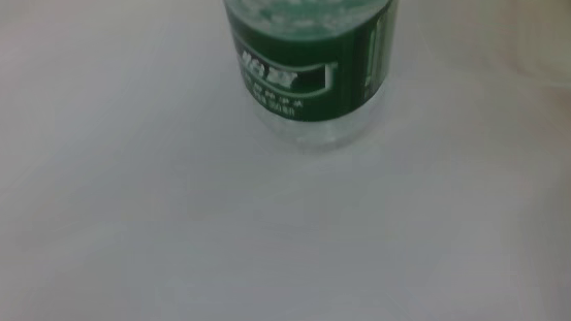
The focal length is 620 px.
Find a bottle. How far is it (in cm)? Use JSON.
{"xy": [311, 19], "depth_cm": 18.7}
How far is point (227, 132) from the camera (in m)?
0.273
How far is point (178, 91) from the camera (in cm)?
28.5
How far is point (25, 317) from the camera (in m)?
0.252
